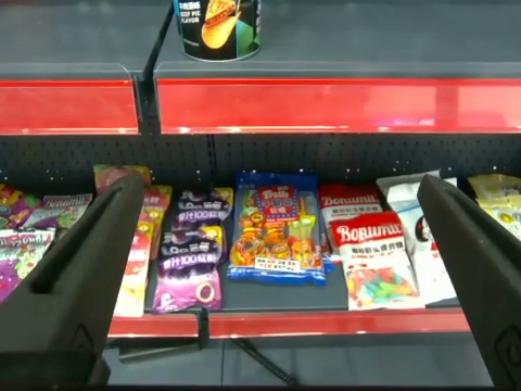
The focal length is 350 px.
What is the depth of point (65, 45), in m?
0.29
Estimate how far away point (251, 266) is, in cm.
57.5
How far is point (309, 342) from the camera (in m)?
0.92
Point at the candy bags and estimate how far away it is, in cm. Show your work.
Position in the image: (274, 222)
Edges: (235, 225), (319, 230)
Size in the image = sqrt((319 - 235)^2 + (230 - 225)^2) = 84 px
Physical size: about 15.0 cm
Depth = focal length * physical size / size in the image = 350 * 15.0 / 84 = 62.5 cm
